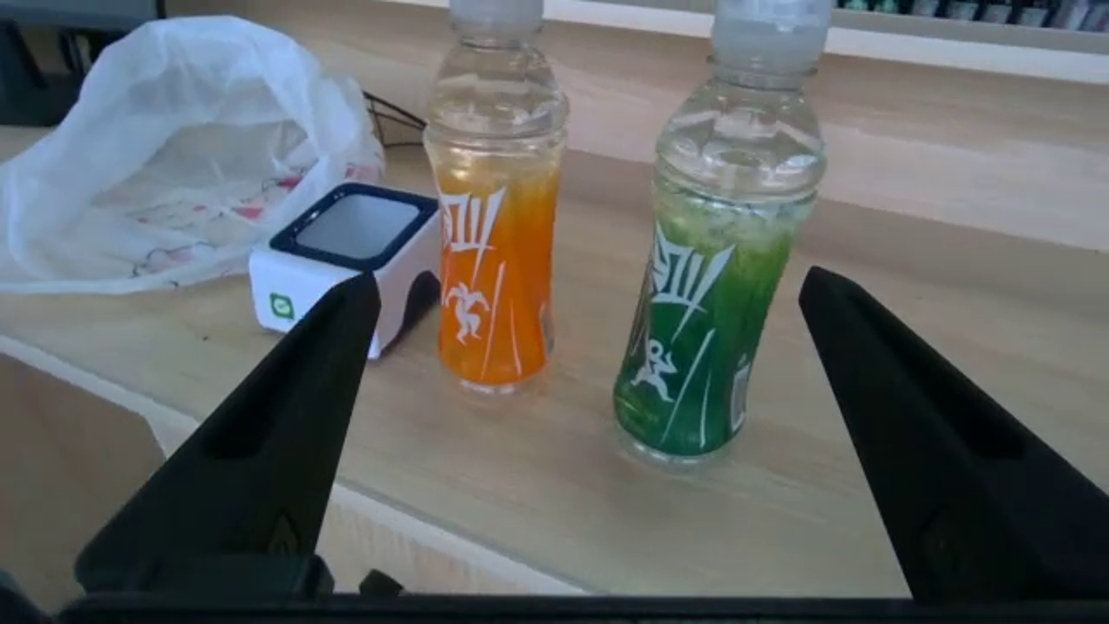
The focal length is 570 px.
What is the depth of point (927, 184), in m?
0.55
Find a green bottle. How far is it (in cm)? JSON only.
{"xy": [711, 259], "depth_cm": 23.4}
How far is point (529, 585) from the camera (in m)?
0.26
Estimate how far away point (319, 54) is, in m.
0.74
